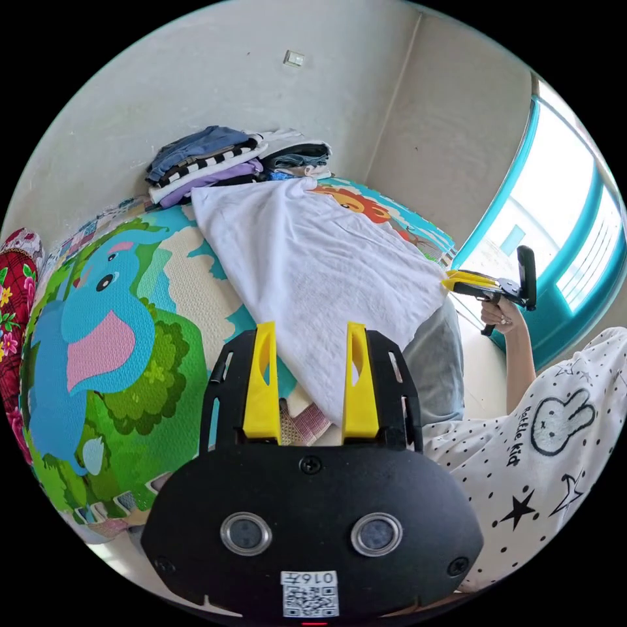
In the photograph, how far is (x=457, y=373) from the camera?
36.2 centimetres

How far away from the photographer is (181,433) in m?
0.135

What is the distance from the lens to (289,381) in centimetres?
19.2

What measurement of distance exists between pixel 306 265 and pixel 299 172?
598 millimetres

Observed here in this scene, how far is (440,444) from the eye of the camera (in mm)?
227

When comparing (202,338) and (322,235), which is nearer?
(202,338)

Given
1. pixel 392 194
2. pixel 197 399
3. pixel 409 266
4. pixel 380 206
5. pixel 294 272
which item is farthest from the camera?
pixel 392 194

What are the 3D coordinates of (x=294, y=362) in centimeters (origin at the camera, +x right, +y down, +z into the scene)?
(-2.5, 4.9, 19.8)

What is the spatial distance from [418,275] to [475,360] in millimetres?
1449

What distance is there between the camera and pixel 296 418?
198mm

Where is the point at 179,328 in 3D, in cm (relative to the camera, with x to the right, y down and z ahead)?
(-17.9, 1.2, 19.8)

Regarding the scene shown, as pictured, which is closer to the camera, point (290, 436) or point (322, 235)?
point (290, 436)

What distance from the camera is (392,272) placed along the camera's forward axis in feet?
1.073

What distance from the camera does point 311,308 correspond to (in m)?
0.245

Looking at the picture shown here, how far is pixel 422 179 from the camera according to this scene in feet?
3.543

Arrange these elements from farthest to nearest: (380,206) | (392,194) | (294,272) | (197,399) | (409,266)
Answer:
(392,194) > (380,206) > (409,266) > (294,272) > (197,399)

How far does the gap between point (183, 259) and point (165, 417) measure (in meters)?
0.265

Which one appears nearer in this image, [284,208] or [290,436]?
[290,436]

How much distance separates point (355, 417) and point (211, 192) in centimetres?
61.2

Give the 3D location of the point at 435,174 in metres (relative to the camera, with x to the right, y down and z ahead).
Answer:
(0.944, -1.142, 0.987)

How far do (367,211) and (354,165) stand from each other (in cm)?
110.9

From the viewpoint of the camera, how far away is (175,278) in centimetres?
24.2

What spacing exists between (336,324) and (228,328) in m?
0.139
